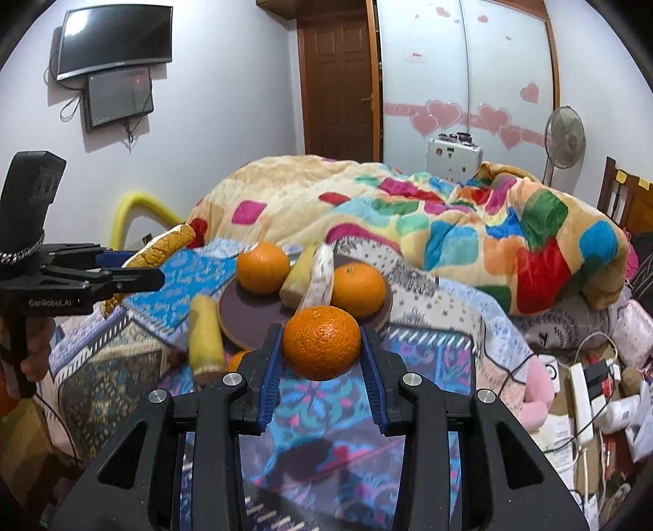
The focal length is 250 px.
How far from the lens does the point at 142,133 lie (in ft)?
3.179

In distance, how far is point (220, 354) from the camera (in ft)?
0.672

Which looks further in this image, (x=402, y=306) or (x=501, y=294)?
(x=501, y=294)

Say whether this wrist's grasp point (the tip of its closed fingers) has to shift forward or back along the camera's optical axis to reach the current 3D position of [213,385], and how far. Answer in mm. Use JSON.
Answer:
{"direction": "back", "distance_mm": 57}

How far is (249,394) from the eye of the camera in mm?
73

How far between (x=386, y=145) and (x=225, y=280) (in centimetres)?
187.6

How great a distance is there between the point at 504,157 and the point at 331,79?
1811mm

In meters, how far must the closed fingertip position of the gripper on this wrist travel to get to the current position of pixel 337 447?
0.096

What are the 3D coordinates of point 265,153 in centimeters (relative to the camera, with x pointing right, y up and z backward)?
(-49.1, 108.3, -212.3)

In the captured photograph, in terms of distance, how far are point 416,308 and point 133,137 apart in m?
1.477

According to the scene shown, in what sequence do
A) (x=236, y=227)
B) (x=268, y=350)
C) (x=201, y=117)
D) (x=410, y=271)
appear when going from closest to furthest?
1. (x=268, y=350)
2. (x=410, y=271)
3. (x=236, y=227)
4. (x=201, y=117)

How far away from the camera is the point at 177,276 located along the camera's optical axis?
361mm

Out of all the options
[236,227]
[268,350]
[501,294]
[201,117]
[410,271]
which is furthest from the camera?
[201,117]

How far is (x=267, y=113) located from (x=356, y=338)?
2.432 meters

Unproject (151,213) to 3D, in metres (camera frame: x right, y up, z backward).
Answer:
(-0.946, 0.326, -1.175)

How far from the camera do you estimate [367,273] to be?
0.247m

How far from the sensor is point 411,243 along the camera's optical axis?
1.578 ft

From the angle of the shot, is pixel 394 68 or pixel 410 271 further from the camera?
pixel 394 68

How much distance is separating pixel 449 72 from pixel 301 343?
82.94 inches

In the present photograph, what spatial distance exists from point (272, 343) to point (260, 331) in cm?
15.8

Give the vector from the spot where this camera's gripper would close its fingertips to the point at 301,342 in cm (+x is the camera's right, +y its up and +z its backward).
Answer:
(-0.8, 0.7, 2.8)

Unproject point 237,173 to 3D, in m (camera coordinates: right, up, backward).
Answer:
(-0.280, 0.333, -0.789)

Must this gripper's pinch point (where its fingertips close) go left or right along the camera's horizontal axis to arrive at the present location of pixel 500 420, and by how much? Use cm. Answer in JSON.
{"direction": "right", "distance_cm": 5.1}

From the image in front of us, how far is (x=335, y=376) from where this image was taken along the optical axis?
0.101 m

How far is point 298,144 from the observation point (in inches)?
102.47

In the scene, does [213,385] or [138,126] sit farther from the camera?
[138,126]

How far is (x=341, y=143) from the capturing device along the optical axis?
2.424 metres
